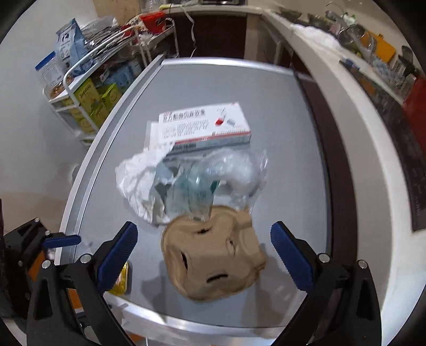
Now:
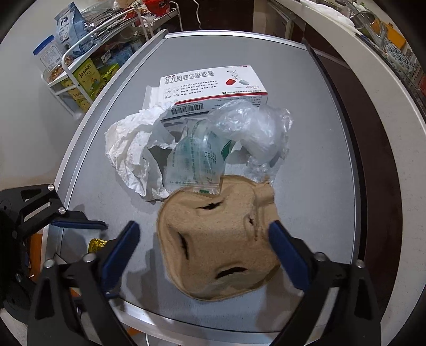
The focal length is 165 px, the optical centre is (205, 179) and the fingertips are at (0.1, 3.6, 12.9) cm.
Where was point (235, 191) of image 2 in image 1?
[221, 218]
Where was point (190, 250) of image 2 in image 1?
[188, 262]
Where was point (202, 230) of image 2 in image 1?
[196, 248]
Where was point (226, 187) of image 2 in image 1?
[214, 215]
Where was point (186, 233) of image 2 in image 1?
[185, 250]
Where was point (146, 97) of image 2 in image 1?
[147, 133]
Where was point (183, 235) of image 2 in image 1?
[182, 251]
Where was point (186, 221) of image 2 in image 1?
[184, 241]
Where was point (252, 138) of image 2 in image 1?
[233, 178]
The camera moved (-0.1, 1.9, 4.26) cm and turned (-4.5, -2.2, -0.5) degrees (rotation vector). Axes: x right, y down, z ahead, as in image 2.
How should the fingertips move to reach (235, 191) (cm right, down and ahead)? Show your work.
Match in image 1: (221, 218)
Lens distortion: too large to triangulate
Depth ≈ 13.4 cm
Right of the camera = (x - centre x) × depth / focal length = (235 - 205) × 13.4 / 165 = 2.4 cm
Down from the camera = (y - centre y) × depth / focal length = (191 - 179) × 13.4 / 165 = 1.0 cm
Offset = (right, down, depth) - fingertips = (2.4, 1.0, 13.4) - (0.1, 3.6, 12.9) = (2.3, -2.6, 0.5) cm
Between the fingers? no
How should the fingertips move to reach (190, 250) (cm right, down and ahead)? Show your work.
Match in image 1: (188, 262)
Lens distortion: small
With the camera's turn undone = (188, 262) rotated by (4.5, 2.2, 0.5) degrees = (194, 246)
Parallax in x = 194 - 190 = 4 px, too small to triangulate
Depth ≈ 12.1 cm
Right of the camera ≈ -1.2 cm
Down from the camera ≈ 5.6 cm
Offset = (right, down, depth) - fingertips = (-1.2, 5.6, 12.1) - (0.1, 3.6, 12.9) = (-1.3, 2.0, -0.8) cm
Between the fingers? maybe
